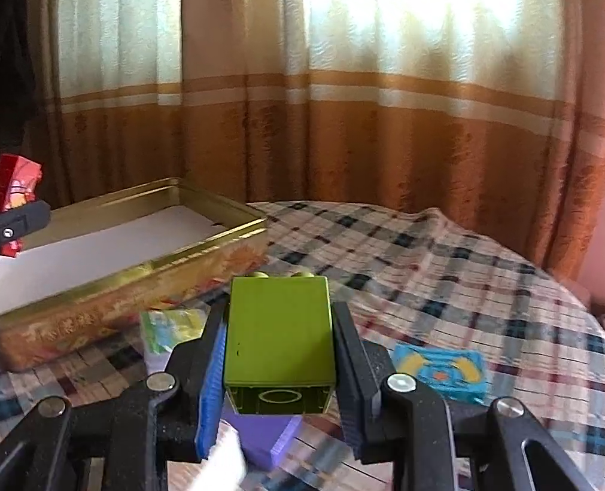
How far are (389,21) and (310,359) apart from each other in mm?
700

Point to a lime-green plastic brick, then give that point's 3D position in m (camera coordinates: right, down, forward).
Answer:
(279,335), at (-0.006, 0.026, 0.104)

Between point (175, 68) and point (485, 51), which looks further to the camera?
point (175, 68)

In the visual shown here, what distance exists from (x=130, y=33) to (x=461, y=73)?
969mm

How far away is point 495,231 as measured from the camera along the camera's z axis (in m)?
0.688

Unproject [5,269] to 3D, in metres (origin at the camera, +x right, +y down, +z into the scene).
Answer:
(-0.327, 0.034, 0.310)

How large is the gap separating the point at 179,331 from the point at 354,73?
0.654 m

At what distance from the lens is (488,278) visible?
13.79 inches

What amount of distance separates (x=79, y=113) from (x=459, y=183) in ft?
4.412

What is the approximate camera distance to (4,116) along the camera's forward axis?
36.53 inches

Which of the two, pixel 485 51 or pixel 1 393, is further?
pixel 485 51

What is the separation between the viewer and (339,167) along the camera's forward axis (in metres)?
0.790

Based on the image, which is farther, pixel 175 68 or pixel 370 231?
pixel 175 68

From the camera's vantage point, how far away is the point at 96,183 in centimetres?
130.0

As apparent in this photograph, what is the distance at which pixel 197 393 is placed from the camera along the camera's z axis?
0.240ft

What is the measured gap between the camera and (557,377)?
217 millimetres

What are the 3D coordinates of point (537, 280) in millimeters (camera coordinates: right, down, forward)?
(252, 42, 335)

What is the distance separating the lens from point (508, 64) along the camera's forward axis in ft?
1.901
